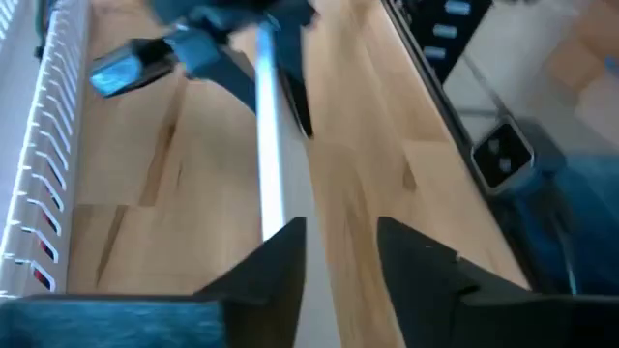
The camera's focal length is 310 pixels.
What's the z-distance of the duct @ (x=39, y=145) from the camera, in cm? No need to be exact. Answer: 16 centimetres
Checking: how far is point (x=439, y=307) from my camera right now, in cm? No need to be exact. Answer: 6 centimetres
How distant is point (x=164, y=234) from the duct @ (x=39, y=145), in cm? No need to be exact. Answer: 8 centimetres
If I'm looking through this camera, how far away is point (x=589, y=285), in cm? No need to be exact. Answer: 19 centimetres
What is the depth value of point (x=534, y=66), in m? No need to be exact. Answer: 2.13 metres
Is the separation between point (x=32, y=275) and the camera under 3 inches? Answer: no
